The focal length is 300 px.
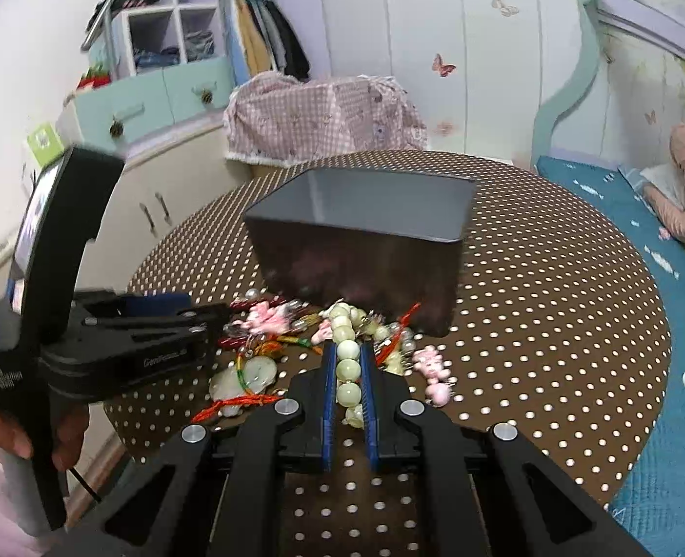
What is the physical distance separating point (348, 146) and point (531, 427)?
3.081ft

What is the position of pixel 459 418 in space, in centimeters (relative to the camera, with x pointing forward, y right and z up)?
(13.4, 5.9, -7.1)

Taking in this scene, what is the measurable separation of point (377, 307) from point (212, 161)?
108.4 cm

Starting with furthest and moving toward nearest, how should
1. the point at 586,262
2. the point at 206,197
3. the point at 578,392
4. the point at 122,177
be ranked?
the point at 206,197, the point at 122,177, the point at 586,262, the point at 578,392

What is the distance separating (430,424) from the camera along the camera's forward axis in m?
0.068

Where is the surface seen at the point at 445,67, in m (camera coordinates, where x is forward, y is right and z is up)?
(1.189, 0.521, 1.071)

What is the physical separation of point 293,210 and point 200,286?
129 millimetres

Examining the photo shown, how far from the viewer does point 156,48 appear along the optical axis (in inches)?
30.18

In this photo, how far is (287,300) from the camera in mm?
220

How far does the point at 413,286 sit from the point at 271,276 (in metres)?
0.106

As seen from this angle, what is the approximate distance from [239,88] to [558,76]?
1.510 meters

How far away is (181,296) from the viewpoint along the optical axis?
20.7 cm

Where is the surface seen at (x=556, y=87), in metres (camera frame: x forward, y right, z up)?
(0.987, 1.065, 0.949)

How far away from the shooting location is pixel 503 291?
0.202 metres

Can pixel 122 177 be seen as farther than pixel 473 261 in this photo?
Yes

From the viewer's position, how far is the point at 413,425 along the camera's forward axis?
69 mm

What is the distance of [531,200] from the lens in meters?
0.306

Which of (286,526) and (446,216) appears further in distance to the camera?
(446,216)

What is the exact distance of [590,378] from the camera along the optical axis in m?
0.128

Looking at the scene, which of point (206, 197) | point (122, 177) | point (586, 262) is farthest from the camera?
point (206, 197)

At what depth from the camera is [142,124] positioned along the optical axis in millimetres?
775

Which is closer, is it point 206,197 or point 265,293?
point 265,293

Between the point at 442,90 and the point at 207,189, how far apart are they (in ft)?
4.041
